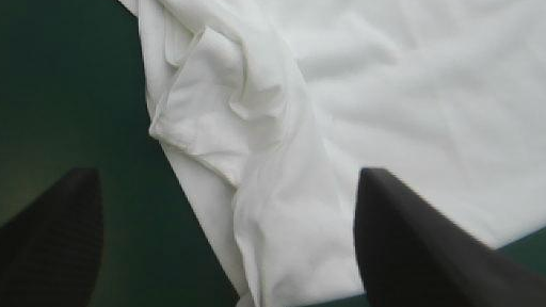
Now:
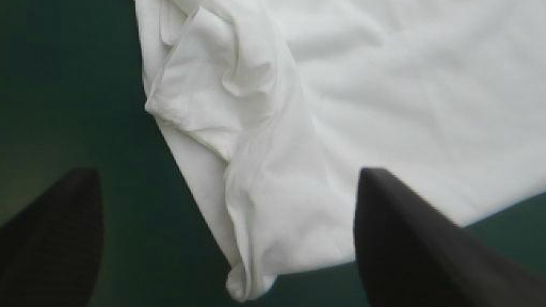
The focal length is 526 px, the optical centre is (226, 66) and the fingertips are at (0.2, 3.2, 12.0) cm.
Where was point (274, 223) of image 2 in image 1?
[285, 255]
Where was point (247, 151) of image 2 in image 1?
[256, 178]
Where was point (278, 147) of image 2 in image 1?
[289, 174]
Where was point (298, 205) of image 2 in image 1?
[309, 235]
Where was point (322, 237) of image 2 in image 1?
[335, 268]
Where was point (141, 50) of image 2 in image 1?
[144, 70]
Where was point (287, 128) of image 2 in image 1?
[298, 153]
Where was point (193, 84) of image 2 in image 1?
[199, 107]
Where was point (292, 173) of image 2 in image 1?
[304, 201]
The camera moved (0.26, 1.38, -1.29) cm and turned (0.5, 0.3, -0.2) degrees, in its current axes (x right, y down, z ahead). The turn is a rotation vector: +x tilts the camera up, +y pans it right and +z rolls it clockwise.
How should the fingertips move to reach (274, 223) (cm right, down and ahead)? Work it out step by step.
In image 1: (285, 255)
Lens distortion: small
With the camera's turn undone = (285, 255) rotated by (-0.5, -0.3, 0.2) degrees = (282, 260)
Parallax in y = 260 - 223 = 37 px
Pixels from centre = 260 - 66 = 194 px
Depth = (focal length * move down - pixels from centre * move ahead) / parallax = (526 * 1.38 - 194 * (-1.29)) / 37 = (725.88 - (-250.26)) / 37 = 976.14 / 37 = 26.4 cm
Right of the camera = (x - centre x) * depth / focal length = (274 - 226) * 26.4 / 526 = 2.4 cm
Down from the camera = (y - centre y) * depth / focal length = (223 - 66) * 26.4 / 526 = 7.9 cm
From the fingertips = (right, down, depth) - fingertips = (2.4, 7.9, 26.4) - (0.2, 3.2, 12.0) = (2.2, 4.7, 14.4) cm
Between the fingers? no
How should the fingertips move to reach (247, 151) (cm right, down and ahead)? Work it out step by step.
In image 1: (256, 178)
Lens distortion: small
With the camera's turn undone = (256, 178) rotated by (-0.5, -0.3, 0.2) degrees = (253, 183)
Parallax in y = 183 - 151 = 32 px
Pixels from centre = 183 - 66 = 117 px
Depth = (focal length * move down - pixels from centre * move ahead) / parallax = (526 * 1.38 - 117 * (-1.29)) / 32 = (725.88 - (-150.93)) / 32 = 876.81 / 32 = 27.4 cm
Right of the camera = (x - centre x) * depth / focal length = (247 - 226) * 27.4 / 526 = 1.1 cm
Down from the camera = (y - centre y) * depth / focal length = (151 - 66) * 27.4 / 526 = 4.4 cm
From the fingertips = (right, down, depth) - fingertips = (1.1, 4.4, 27.4) - (0.2, 3.2, 12.0) = (0.9, 1.2, 15.4) cm
Between the fingers? no
